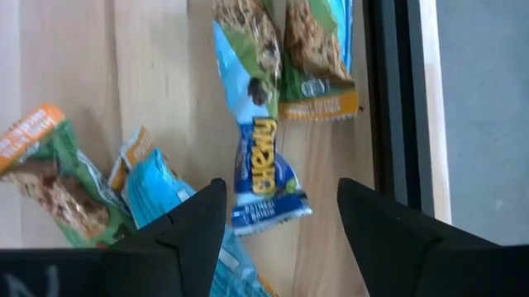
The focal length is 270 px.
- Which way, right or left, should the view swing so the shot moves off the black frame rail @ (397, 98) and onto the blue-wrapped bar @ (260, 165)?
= left
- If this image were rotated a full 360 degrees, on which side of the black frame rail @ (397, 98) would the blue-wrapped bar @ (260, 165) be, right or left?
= left
